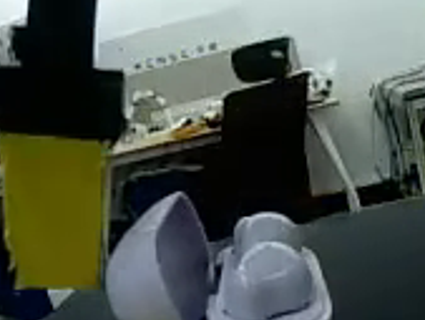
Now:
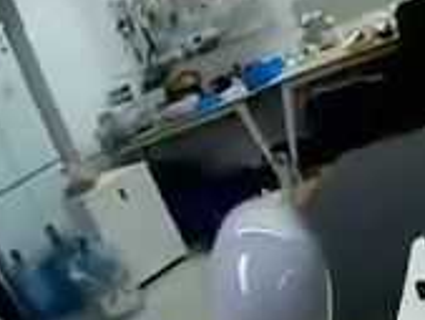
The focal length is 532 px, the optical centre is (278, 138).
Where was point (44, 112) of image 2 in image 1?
out of view
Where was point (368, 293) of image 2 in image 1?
out of view
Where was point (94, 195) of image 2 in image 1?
out of view
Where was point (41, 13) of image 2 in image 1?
out of view
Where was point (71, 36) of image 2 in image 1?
out of view
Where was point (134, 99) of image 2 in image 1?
out of view
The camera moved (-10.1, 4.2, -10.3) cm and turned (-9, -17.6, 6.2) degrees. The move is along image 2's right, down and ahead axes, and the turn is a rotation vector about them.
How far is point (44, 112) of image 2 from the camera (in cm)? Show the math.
Match in image 1: out of view, so can't triangulate
Depth ≈ 356.4 cm
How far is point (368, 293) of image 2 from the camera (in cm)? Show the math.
Match in image 1: out of view, so can't triangulate
Depth ≈ 42.7 cm
